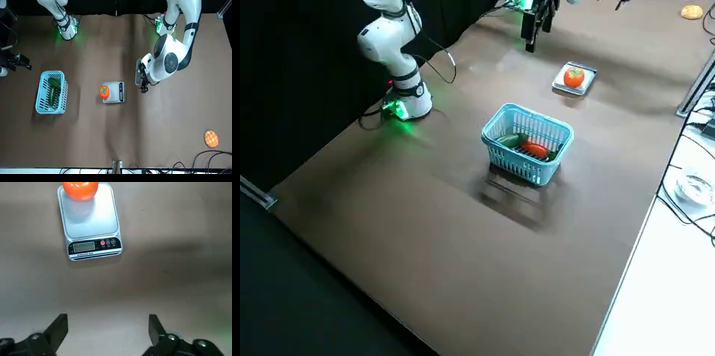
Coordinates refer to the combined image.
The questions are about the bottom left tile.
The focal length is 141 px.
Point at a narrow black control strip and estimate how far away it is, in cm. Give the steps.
Location: (95, 248)
Edge pixels: (68, 248), (120, 241)
Apparent span = √((120 − 68)² + (248 − 241)²) = 52 px
Physical span ≈ 13.9 cm
Distance = focal length × physical span / apparent span = 141 × 13.9 / 52 = 37.7 cm
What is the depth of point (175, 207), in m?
0.454
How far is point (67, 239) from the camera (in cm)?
36.6
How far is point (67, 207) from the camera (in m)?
0.358
